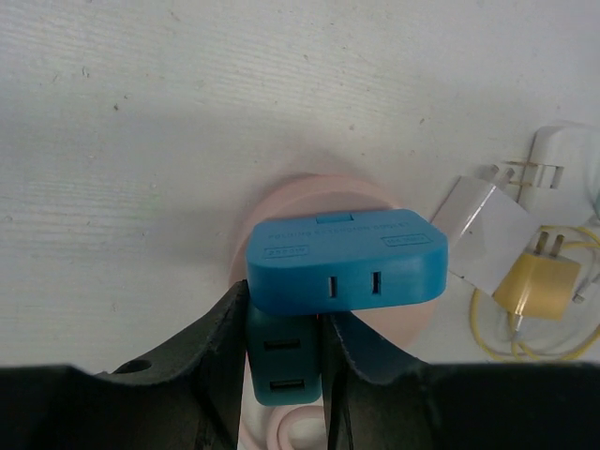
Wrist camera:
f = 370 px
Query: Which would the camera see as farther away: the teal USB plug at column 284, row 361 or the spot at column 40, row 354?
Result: spot at column 40, row 354
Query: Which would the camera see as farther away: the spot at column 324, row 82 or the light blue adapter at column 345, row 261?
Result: spot at column 324, row 82
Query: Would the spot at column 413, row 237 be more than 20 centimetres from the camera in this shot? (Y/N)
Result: N.
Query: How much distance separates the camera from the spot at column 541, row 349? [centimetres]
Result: 30.3
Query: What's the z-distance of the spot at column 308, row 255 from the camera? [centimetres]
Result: 11.1
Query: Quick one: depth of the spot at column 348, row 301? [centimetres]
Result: 10.8
